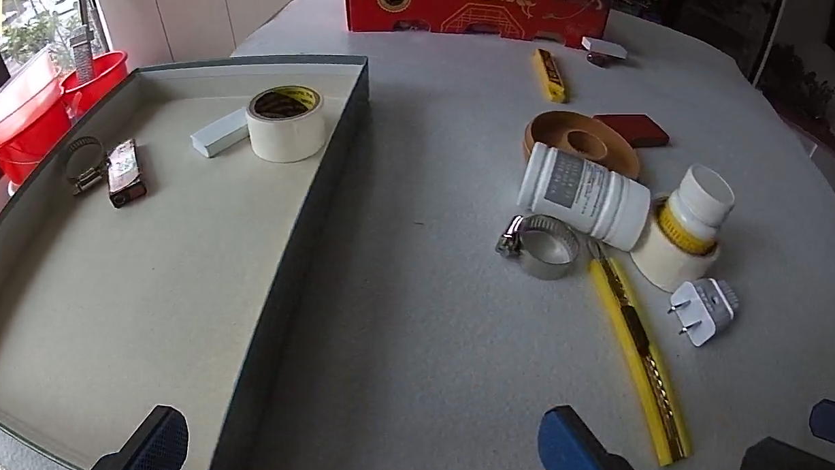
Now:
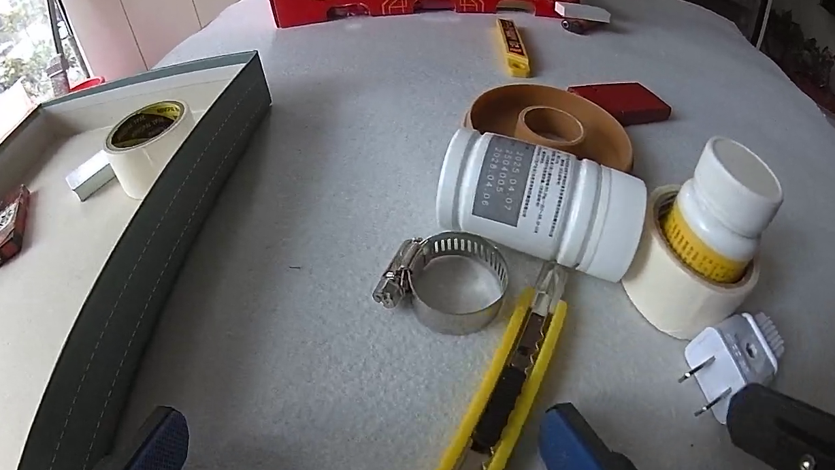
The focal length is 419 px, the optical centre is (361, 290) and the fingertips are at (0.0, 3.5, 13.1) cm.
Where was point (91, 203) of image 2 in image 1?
[220, 160]
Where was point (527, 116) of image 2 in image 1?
[569, 136]
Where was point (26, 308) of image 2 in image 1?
[169, 241]
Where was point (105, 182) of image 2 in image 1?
[232, 144]
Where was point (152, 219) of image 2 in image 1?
[321, 185]
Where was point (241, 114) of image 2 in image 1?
[359, 107]
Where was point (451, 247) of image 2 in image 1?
[537, 225]
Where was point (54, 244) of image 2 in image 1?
[184, 191]
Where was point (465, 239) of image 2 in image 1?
[546, 220]
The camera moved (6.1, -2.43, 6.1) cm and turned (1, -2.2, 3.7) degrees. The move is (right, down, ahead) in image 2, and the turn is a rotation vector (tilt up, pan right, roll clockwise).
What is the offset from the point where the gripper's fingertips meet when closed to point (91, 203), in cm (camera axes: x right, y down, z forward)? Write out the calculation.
Match in image 1: (220, 160)
Lens distortion: too large to triangulate
Estimated depth ≈ 18.8 cm
Right of the camera ≈ -14.6 cm
Down from the camera ≈ -4.7 cm
Offset = (right, down, depth) - fingertips = (-14.6, -4.7, 18.8) - (0.0, 3.5, 13.1) = (-14.6, -8.2, 5.7) cm
Between the fingers? no
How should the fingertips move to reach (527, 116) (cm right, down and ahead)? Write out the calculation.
Match in image 1: (569, 136)
Lens distortion: too large to triangulate
Estimated depth ≈ 17.3 cm
Right of the camera ≈ 7.8 cm
Down from the camera ≈ -8.1 cm
Offset = (right, down, depth) - fingertips = (7.8, -8.1, 17.3) - (0.0, 3.5, 13.1) = (7.8, -11.6, 4.2) cm
Between the fingers? no
